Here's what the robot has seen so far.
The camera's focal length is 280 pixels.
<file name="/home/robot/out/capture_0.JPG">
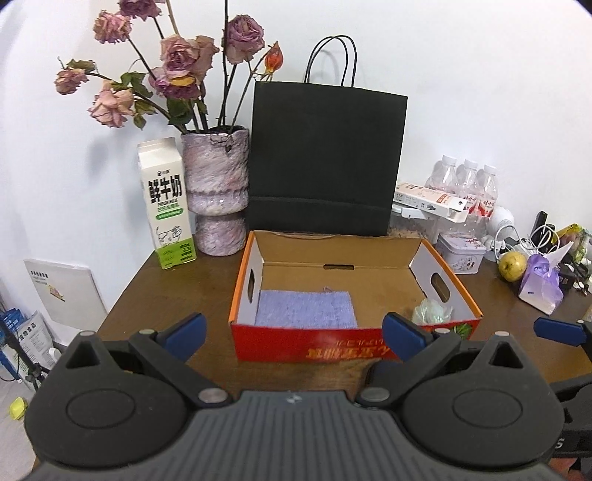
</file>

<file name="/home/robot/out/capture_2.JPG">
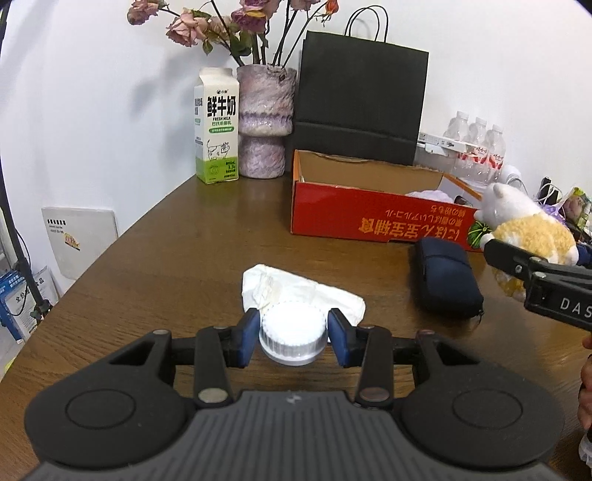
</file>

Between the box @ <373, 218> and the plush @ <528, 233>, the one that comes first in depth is the plush.
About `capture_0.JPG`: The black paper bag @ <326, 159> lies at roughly 44 centimeters from the camera.
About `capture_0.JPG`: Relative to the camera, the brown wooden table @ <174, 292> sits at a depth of 43 centimeters.
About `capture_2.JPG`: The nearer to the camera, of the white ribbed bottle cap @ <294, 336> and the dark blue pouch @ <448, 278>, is the white ribbed bottle cap.
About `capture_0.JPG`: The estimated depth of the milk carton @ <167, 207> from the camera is 44 centimeters.
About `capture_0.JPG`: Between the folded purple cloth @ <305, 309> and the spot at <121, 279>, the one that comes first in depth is the folded purple cloth @ <305, 309>.
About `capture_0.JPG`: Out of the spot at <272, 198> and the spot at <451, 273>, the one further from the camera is the spot at <272, 198>.
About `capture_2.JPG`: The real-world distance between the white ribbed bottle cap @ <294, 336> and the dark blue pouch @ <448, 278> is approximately 19 centimeters.
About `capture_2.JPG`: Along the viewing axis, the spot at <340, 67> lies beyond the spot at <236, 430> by 40 centimeters.
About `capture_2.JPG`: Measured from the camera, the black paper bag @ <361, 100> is 48 centimeters away.
